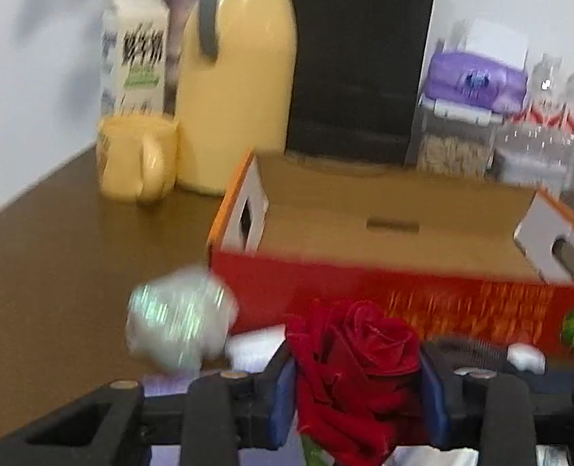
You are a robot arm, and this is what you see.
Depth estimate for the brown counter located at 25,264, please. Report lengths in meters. 0.408 meters
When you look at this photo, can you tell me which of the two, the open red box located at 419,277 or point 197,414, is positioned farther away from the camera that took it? The open red box located at 419,277
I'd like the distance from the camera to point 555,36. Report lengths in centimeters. 69.6 centimeters
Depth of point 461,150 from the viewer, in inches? 26.2 inches
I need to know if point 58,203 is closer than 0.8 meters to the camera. Yep
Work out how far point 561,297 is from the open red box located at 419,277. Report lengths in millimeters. 111 millimeters
